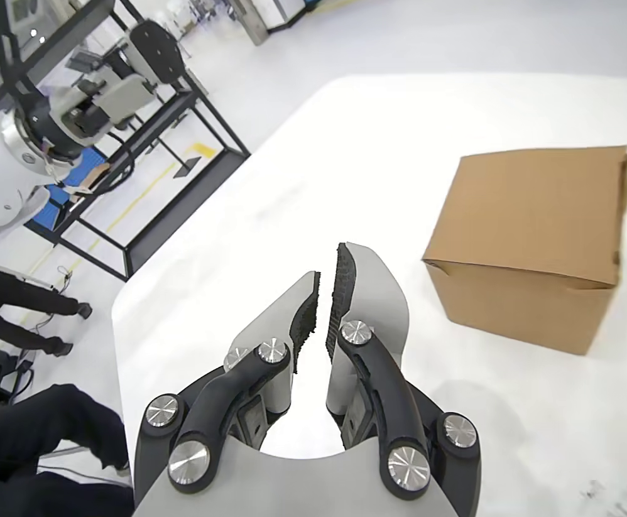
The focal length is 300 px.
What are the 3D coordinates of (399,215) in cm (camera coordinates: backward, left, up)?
(-30.2, -7.9, 4.0)

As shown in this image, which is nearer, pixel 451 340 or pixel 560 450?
pixel 560 450

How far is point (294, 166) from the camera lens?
1.526 feet

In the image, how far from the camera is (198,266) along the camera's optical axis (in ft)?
1.453

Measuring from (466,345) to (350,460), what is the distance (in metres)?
0.174

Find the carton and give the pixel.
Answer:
(533, 239)

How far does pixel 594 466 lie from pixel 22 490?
38.87 inches

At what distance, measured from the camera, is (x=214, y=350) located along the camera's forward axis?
324mm

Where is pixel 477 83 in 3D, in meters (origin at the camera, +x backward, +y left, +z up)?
(-0.356, -0.191, 0.206)

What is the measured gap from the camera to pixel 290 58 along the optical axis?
3007mm

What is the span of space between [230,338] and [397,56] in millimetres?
2132

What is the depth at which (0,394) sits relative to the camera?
5.858 ft

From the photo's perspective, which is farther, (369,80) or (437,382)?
(369,80)

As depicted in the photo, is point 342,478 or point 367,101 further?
point 367,101

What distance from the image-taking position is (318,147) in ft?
1.513

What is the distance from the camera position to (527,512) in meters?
0.143

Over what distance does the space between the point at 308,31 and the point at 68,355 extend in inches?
147.06

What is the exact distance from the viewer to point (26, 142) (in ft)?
0.875
